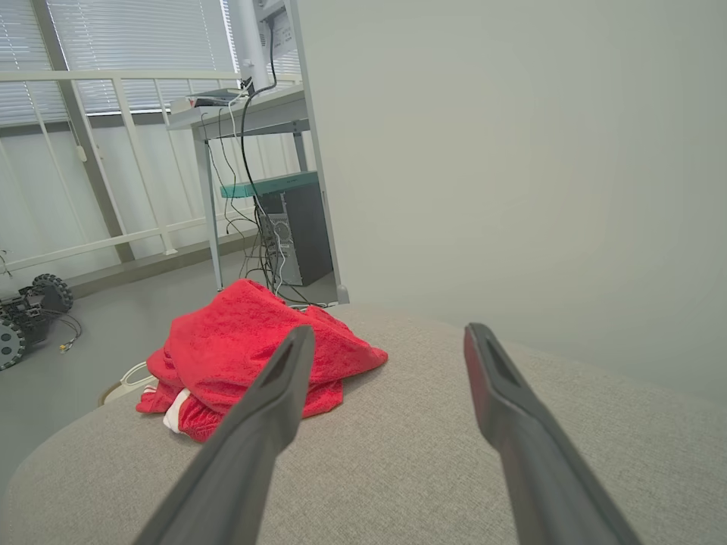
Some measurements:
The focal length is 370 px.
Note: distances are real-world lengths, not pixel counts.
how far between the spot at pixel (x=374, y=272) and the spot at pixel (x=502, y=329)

around 0.36m

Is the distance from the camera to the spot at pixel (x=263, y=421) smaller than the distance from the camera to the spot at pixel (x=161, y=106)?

yes

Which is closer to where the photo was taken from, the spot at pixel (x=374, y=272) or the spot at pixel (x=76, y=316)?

the spot at pixel (x=374, y=272)

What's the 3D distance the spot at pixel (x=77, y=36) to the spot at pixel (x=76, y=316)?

around 1.52m

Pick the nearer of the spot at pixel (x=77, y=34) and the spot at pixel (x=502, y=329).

the spot at pixel (x=502, y=329)

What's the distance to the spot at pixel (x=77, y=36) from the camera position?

around 2.14m

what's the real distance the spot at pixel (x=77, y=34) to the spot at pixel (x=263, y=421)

around 2.88m

